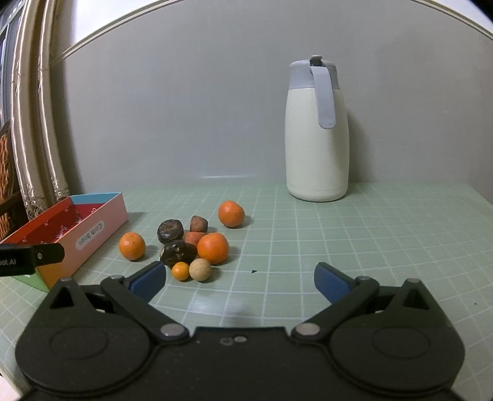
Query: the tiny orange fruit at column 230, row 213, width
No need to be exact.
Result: about 0.04m
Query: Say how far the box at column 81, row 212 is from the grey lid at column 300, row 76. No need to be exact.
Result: about 0.53m
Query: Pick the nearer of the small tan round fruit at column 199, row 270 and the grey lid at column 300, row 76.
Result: the small tan round fruit
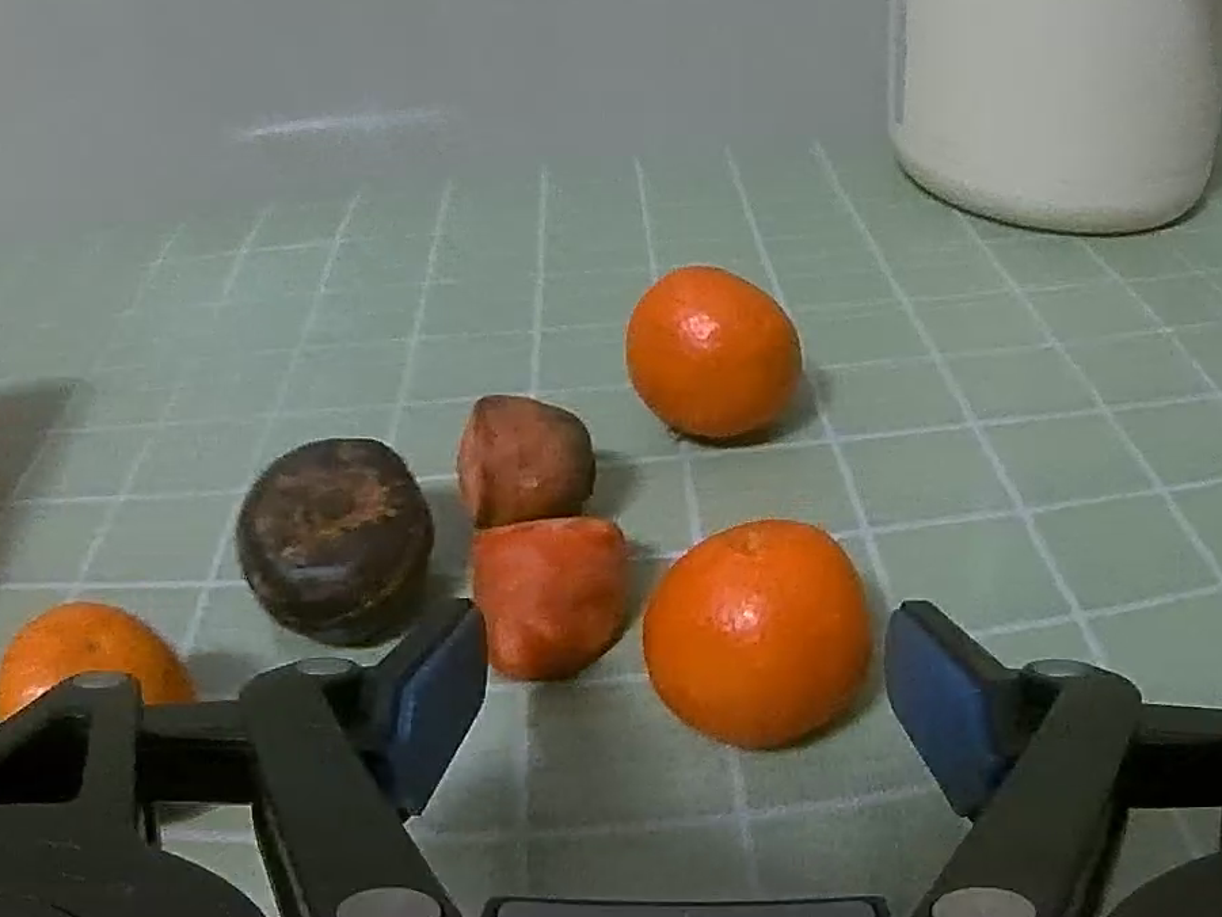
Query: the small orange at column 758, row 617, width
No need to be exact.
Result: about 0.04m
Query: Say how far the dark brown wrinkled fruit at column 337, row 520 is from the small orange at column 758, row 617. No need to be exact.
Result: about 0.09m
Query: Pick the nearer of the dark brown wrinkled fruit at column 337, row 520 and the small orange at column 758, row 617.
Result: the small orange
